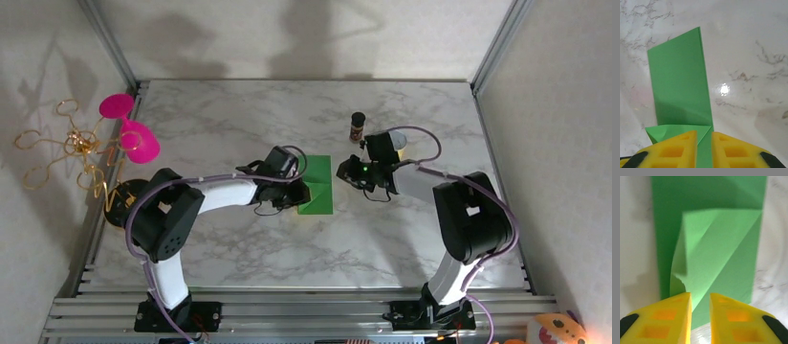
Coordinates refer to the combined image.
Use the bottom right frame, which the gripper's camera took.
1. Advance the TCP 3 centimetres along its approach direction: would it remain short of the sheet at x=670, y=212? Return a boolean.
false
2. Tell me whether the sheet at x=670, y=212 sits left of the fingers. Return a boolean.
true
